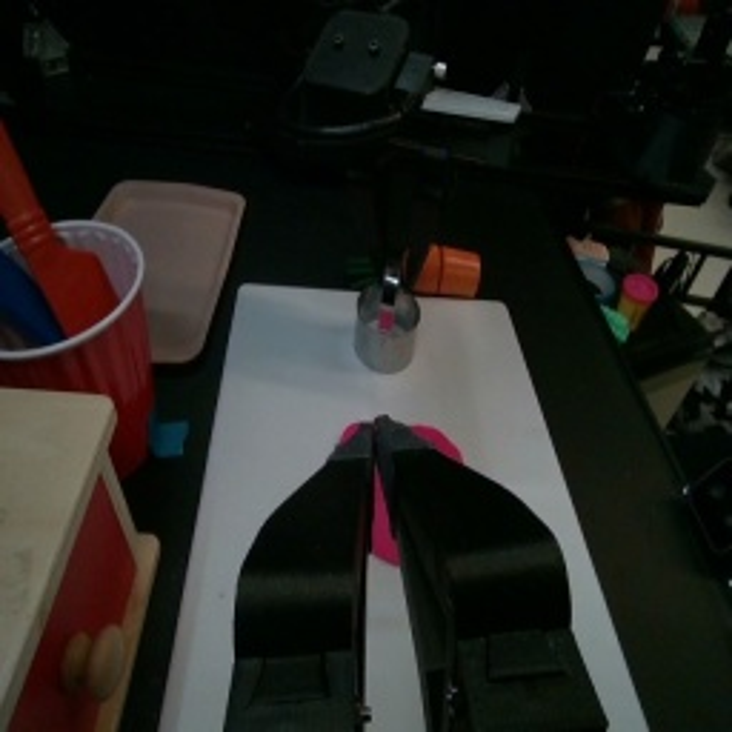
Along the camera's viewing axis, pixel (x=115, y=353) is 0.252 meters out.
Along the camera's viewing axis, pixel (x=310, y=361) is 0.387 meters out.
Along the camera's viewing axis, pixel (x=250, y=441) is 0.335 meters out.
